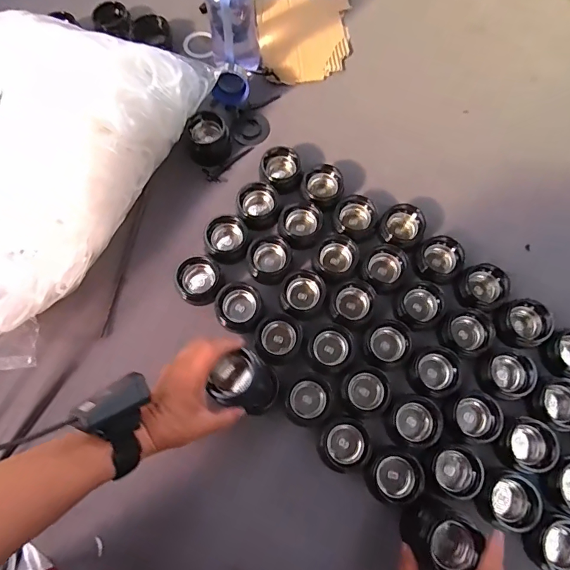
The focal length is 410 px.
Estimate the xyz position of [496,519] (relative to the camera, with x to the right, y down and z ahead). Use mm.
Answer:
(260, 288, 510)

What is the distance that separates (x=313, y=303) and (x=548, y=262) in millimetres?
372

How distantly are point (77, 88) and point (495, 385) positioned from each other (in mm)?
648

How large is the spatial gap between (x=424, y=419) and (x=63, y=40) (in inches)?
26.10

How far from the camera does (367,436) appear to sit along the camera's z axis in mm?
518

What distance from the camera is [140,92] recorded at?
0.532 metres

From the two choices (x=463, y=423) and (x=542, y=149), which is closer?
(x=463, y=423)

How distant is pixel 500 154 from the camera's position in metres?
0.681

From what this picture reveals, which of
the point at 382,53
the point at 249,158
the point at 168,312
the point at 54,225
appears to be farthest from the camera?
the point at 382,53

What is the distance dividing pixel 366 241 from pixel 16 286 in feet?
1.536

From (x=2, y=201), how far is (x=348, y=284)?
43.6 centimetres

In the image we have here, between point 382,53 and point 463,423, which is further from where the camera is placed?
point 382,53

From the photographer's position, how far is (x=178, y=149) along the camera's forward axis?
0.637m

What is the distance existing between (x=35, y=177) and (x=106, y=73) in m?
0.155

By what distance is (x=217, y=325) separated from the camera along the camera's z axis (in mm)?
591

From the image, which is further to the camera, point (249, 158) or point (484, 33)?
point (484, 33)

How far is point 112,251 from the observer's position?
58.4cm

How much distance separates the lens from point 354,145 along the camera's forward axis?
69.6 centimetres

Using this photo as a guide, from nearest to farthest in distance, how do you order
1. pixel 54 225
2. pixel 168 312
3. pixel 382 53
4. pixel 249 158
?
pixel 54 225 < pixel 168 312 < pixel 249 158 < pixel 382 53

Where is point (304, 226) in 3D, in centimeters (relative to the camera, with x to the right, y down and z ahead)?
(2.9, -8.9, 62.8)

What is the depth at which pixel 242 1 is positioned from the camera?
59.4 cm

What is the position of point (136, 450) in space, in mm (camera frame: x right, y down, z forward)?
(-146, 162, 407)

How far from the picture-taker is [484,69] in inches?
28.33
